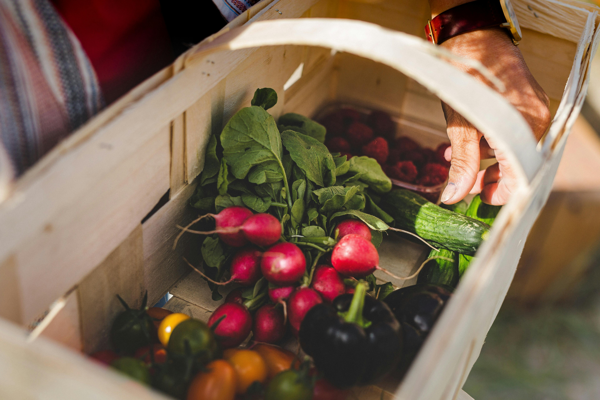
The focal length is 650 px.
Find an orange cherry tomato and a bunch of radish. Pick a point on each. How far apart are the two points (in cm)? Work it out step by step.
Orange cherry tomato: at (246, 367), depth: about 37.8 cm
Bunch of radish: at (282, 274), depth: about 41.2 cm
Difference across the image: about 5.3 cm
Depth difference = 41.2 - 37.8 = 3.4 cm
Distance = sqrt(difference across the image^2 + depth difference^2) = sqrt(5.3^2 + 3.4^2) = 6.3 cm
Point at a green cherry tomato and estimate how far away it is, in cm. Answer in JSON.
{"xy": [194, 341], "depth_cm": 36.7}
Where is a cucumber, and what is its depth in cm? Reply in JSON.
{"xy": [434, 221], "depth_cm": 50.8}
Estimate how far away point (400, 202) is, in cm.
52.6
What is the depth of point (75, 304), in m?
0.375
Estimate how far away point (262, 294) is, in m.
0.430
